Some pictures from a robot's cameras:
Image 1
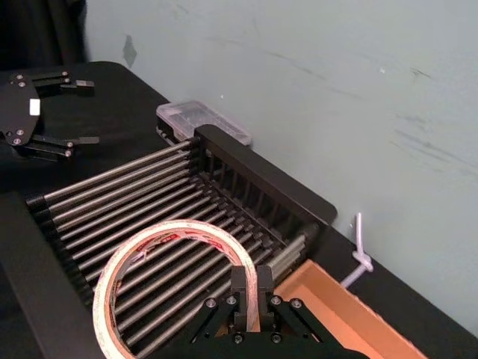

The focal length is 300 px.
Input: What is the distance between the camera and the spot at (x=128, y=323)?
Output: The depth of the spot at (x=128, y=323) is 10.5 inches.
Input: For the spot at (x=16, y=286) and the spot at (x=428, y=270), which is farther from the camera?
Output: Comparing how far the spot at (x=16, y=286) and the spot at (x=428, y=270) are from the camera, the farther is the spot at (x=428, y=270).
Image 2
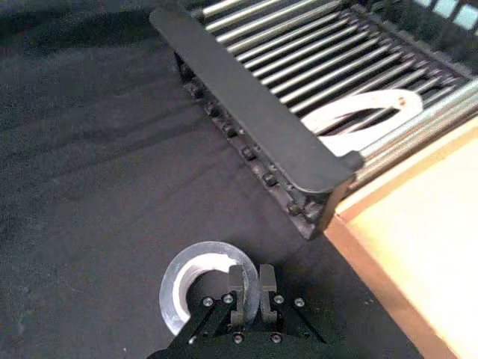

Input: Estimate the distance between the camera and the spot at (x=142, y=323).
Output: Relative to the camera, the spot at (x=142, y=323) sits at a depth of 7.9 inches.
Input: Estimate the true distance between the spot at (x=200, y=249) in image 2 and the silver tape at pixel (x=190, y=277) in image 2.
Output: Taking depth into account, the spot at (x=200, y=249) in image 2 and the silver tape at pixel (x=190, y=277) in image 2 are 0.8 inches apart.
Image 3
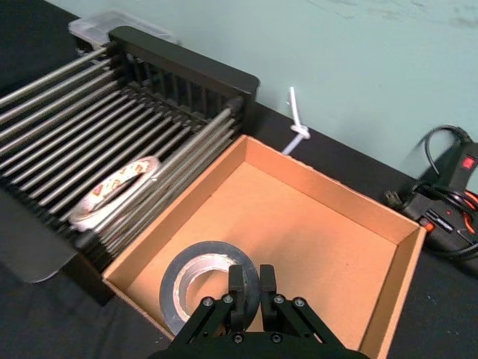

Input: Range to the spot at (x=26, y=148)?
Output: The range from the camera to the spot at (x=26, y=148) is 13.3 inches.
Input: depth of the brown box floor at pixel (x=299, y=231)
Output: Seen from the camera, the brown box floor at pixel (x=299, y=231) lies at a depth of 11.8 inches.
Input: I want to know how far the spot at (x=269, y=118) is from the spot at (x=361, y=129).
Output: A straight line from the spot at (x=269, y=118) to the spot at (x=361, y=129) would be 4.8 inches long.
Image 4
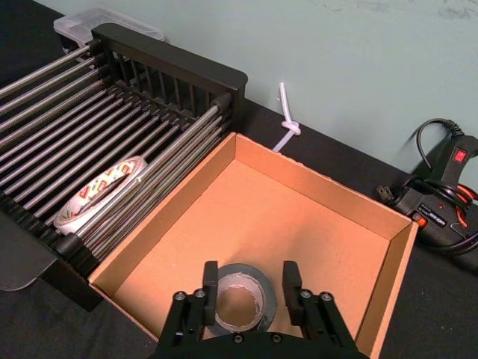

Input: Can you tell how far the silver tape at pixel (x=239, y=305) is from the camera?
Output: Along the camera's viewing axis, the silver tape at pixel (x=239, y=305) is 9.7 inches out.
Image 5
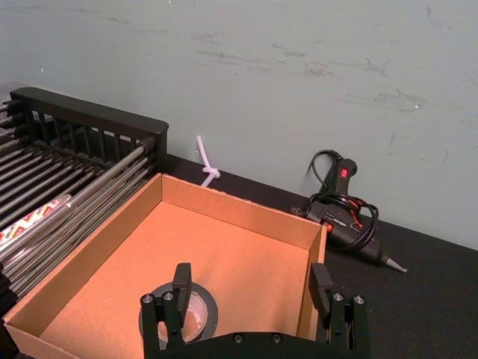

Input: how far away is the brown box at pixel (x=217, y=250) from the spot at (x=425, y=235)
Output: distance from the spot at (x=425, y=235) to the brown box at pixel (x=217, y=250) is roughly 10.8 inches
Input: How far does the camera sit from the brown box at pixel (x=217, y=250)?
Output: The scene depth at the brown box at pixel (x=217, y=250) is 12.3 inches.
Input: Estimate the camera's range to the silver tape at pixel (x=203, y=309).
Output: By my estimate, the silver tape at pixel (x=203, y=309) is 9.0 inches from the camera.
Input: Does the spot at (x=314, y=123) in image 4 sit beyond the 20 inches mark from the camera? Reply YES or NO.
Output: NO
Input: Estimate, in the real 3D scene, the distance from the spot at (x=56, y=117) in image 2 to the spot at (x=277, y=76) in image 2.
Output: Between the spot at (x=56, y=117) in image 2 and the spot at (x=277, y=76) in image 2, the distance is 9.4 inches.
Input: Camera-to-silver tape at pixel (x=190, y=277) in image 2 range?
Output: The silver tape at pixel (x=190, y=277) in image 2 sits 7.7 inches from the camera.
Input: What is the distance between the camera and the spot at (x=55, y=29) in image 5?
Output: The estimated depth of the spot at (x=55, y=29) in image 5 from the camera is 16.9 inches.
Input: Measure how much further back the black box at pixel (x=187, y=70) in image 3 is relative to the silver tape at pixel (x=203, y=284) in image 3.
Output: The depth gap between the silver tape at pixel (x=203, y=284) in image 3 and the farther black box at pixel (x=187, y=70) in image 3 is 2.5 inches.
